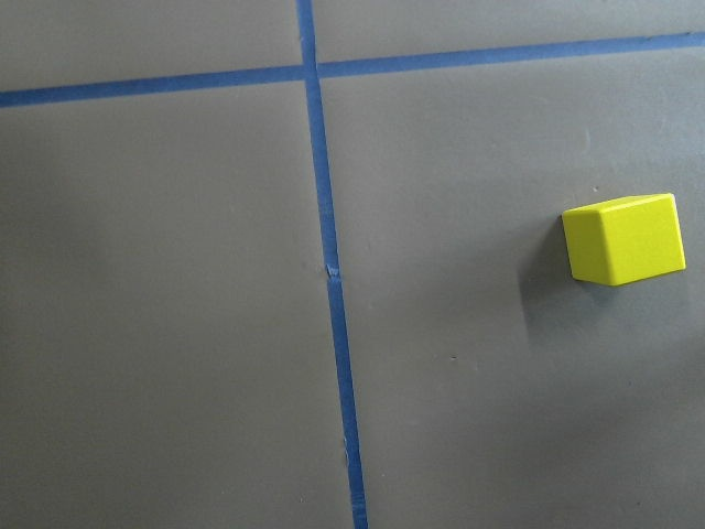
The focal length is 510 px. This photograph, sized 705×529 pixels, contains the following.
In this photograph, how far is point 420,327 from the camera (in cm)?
35.6

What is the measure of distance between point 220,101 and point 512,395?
28.3 cm

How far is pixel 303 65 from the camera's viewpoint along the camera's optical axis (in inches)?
13.29

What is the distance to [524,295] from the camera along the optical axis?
1.182 ft

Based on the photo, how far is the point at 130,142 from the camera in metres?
0.332

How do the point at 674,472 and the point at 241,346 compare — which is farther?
the point at 674,472

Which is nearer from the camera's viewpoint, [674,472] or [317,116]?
[317,116]

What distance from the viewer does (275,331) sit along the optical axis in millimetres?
347

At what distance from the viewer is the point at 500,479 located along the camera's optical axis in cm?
36.7

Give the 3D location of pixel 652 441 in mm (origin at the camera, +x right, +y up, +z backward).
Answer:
(220, -128, -374)

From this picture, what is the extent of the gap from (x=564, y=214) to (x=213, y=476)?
30.1cm

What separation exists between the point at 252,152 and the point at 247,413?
0.176 m

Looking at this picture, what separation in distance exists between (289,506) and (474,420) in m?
0.142

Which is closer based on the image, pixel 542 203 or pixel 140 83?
pixel 140 83

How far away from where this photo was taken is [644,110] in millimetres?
359

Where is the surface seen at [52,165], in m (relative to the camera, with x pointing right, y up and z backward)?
(-0.194, 0.065, -0.329)

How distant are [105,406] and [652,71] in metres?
0.440

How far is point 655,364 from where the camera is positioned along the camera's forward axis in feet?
1.218

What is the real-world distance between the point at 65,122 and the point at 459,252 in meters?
0.273

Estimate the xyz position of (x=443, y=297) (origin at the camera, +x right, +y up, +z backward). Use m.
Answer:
(0.063, -0.020, -0.356)

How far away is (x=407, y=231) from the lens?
351 millimetres
